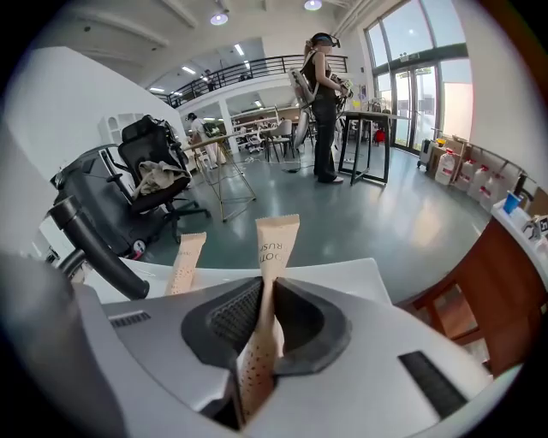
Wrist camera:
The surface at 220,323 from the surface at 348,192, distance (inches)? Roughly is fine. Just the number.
55
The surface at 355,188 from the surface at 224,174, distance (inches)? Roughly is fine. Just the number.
88
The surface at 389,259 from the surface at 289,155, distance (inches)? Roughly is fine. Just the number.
112
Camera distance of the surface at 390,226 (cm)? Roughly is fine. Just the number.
75
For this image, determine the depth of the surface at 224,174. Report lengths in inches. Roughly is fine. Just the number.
95
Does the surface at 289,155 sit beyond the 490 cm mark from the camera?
no
